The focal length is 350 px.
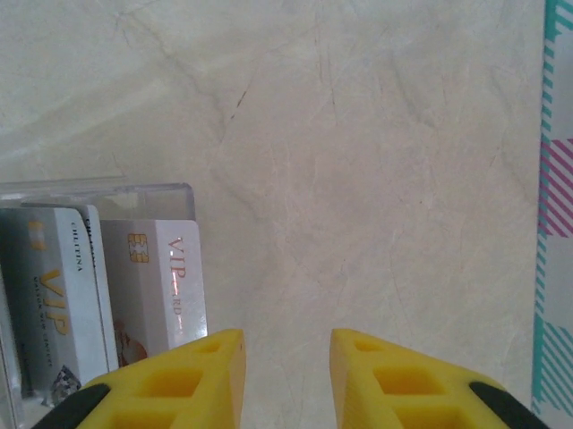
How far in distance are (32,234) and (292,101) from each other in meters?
0.14

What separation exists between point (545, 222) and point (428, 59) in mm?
188

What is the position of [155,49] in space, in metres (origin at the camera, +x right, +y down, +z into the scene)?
(-0.063, -0.083, 0.173)

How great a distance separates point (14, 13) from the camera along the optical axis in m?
0.15

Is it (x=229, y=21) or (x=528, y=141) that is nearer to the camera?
(x=229, y=21)

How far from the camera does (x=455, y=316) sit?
0.28 meters

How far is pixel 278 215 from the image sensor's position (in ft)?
0.69

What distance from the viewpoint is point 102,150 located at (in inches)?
6.71

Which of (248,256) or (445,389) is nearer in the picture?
(445,389)

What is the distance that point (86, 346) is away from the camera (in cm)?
13.2

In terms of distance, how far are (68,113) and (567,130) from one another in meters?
0.36

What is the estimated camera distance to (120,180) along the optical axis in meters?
0.17

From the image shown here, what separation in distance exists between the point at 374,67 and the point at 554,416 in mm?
362

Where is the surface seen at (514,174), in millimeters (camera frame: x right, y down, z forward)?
(189, -34, 284)

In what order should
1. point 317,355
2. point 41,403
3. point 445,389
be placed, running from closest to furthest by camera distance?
point 445,389, point 41,403, point 317,355

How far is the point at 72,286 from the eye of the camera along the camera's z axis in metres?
0.13

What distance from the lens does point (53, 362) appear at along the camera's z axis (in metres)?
0.14
